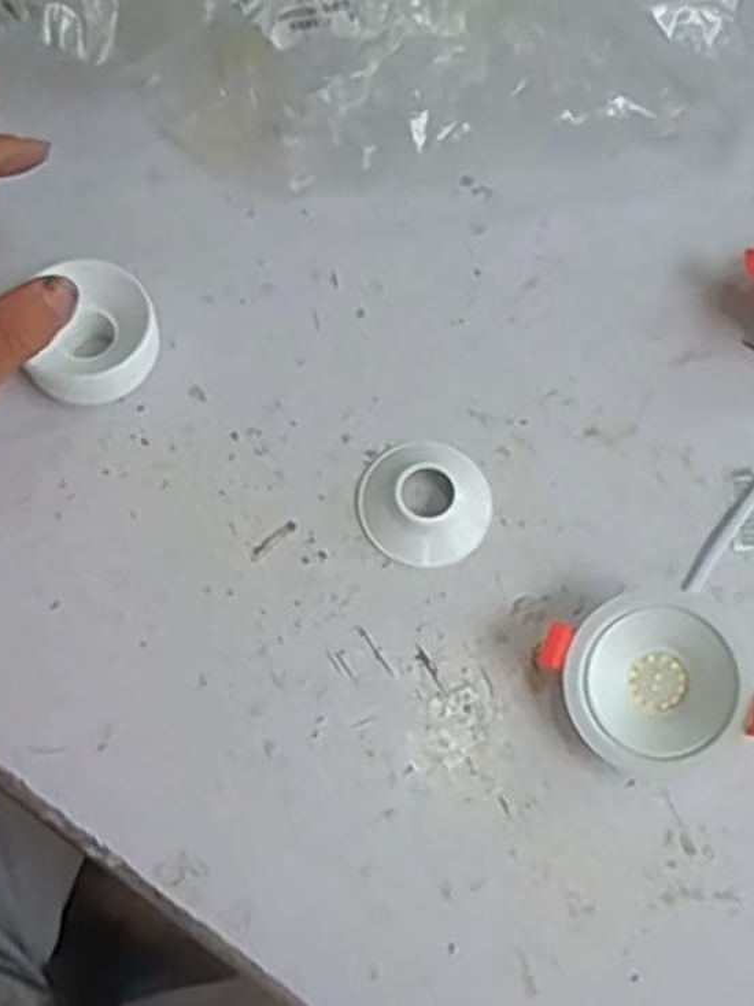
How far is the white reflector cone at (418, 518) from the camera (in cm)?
46.3
